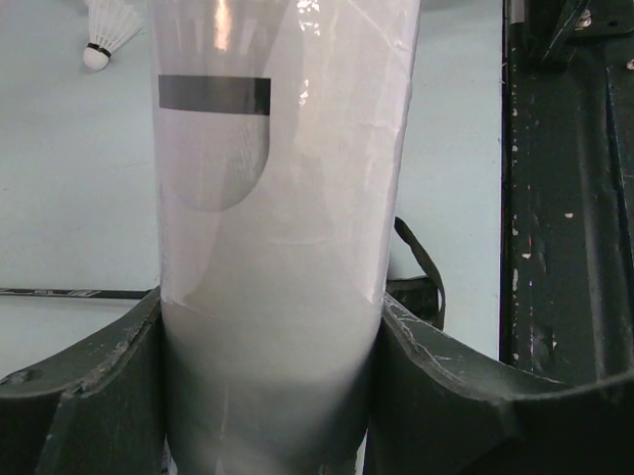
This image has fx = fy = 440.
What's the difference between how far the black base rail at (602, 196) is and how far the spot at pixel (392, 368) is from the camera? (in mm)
187 mm
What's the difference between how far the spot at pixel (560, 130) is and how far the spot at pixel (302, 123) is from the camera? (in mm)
240 mm
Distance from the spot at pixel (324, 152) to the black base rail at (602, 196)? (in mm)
271 mm
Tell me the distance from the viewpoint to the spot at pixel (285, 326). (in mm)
88 mm
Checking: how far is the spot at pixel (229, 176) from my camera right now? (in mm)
78 mm
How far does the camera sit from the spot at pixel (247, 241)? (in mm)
82 mm
